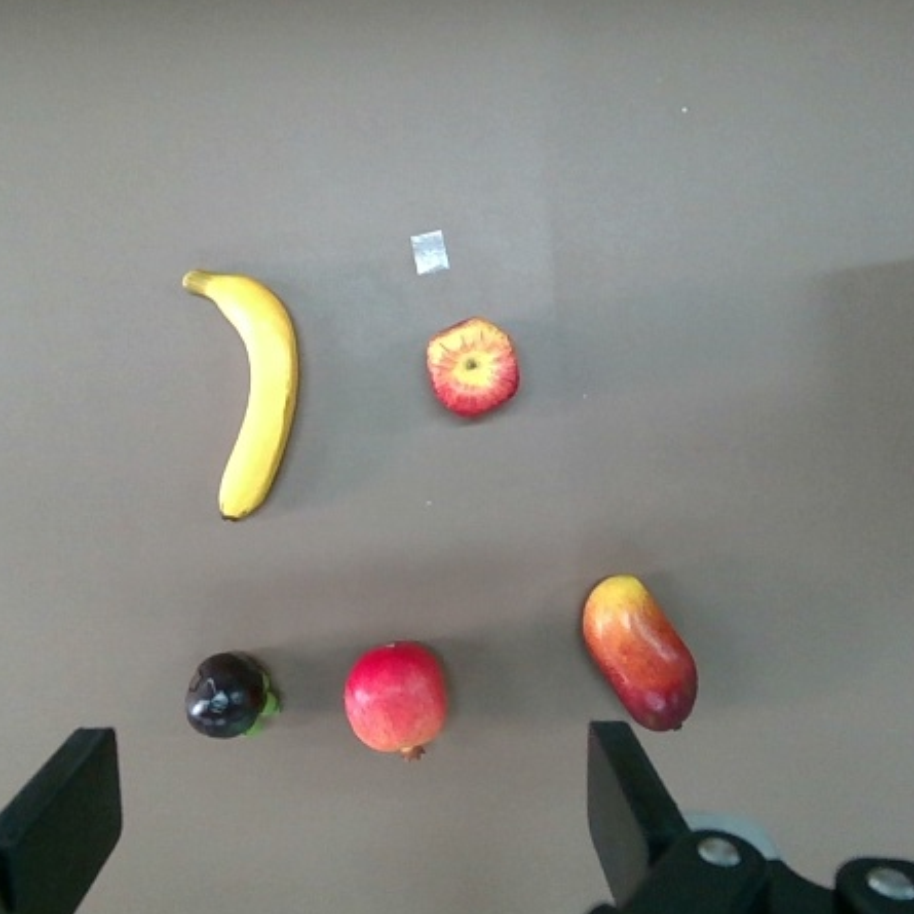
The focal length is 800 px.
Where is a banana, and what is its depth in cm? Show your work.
Position in the image: (245, 300)
Edge pixels: (233, 274), (268, 491)
Span in pixels = sqrt((268 - 233)^2 + (491 - 274)^2) = 220 px
True span ≈ 16.5 cm
Depth = focal length * true span / span in pixels = 800 * 16.5 / 220 = 60.0 cm
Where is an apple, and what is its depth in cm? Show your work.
Position in the image: (469, 356)
Edge pixels: (452, 325), (493, 408)
Span in pixels = sqrt((493 - 452)^2 + (408 - 325)^2) = 93 px
True span ≈ 6.5 cm
Depth = focal length * true span / span in pixels = 800 * 6.5 / 93 = 55.9 cm
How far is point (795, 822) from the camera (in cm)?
62.6
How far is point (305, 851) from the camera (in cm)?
64.7
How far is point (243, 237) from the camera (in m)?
0.609
